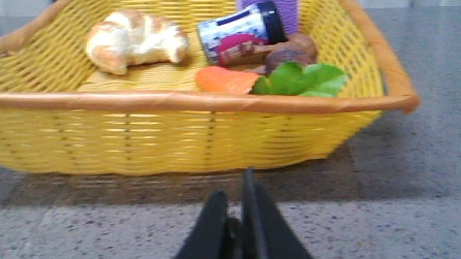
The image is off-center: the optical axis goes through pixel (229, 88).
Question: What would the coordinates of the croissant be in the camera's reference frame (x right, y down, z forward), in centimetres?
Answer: (-8.9, -4.6, 49.3)

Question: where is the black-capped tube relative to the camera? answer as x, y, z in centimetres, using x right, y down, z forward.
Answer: (1.0, -5.2, 46.9)

